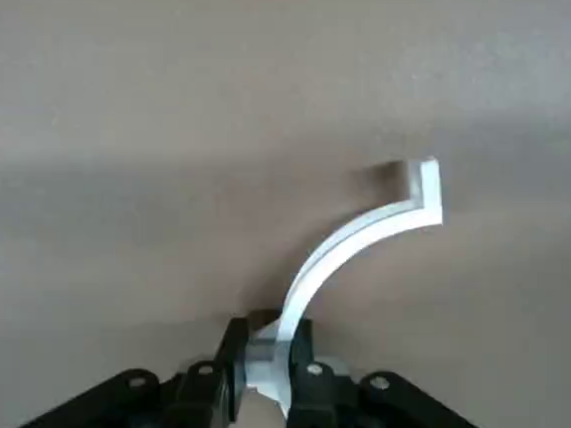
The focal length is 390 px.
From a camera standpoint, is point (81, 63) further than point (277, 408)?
No

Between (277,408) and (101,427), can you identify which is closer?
(101,427)

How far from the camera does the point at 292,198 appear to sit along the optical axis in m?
0.153

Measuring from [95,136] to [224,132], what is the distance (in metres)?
0.050

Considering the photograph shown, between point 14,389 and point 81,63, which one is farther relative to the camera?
point 14,389

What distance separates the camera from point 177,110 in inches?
5.82

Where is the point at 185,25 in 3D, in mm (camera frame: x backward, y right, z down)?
(-142, -37, -70)

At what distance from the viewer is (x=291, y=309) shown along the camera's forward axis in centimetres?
14.2

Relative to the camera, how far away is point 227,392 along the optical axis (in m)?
0.112

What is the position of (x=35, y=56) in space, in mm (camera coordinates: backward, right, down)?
(-145, -94, -59)

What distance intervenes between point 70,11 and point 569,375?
25.2 centimetres

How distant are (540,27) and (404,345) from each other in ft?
0.444

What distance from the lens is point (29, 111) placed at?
14.9cm

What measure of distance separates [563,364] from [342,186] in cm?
12.6

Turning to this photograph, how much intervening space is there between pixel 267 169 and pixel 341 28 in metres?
0.059

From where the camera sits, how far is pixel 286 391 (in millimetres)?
140

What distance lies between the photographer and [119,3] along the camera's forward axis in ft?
0.464

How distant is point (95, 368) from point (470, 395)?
0.165 m

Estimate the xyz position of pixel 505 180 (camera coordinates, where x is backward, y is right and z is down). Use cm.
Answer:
(-15.0, 8.7, -1.3)

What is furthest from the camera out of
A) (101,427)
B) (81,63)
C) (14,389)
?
(14,389)

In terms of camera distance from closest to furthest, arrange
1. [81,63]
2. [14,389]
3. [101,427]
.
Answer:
[101,427]
[81,63]
[14,389]

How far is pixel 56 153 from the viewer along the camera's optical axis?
151 millimetres

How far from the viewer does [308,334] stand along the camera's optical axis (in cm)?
13.5
